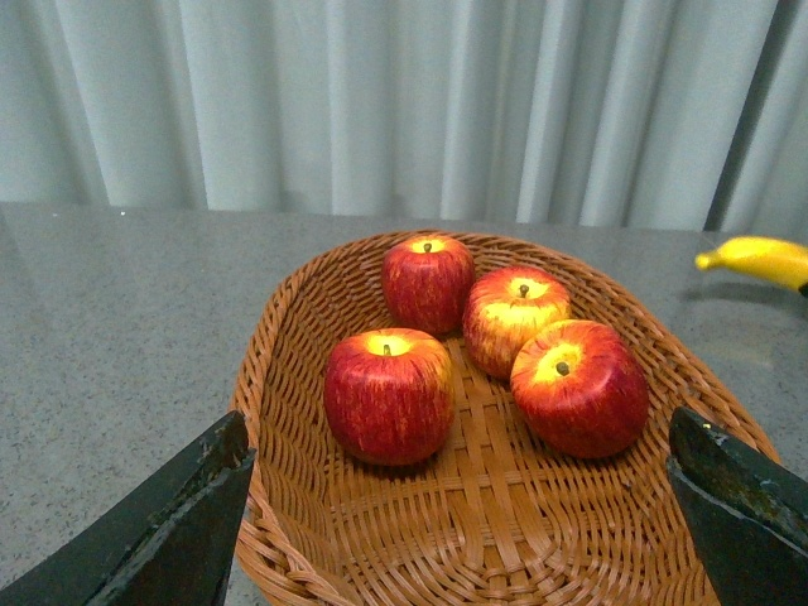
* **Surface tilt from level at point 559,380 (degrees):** 41 degrees
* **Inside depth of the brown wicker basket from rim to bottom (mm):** 56 mm
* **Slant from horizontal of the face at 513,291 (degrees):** 12 degrees
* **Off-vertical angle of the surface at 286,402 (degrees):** 26 degrees
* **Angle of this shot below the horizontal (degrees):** 29 degrees
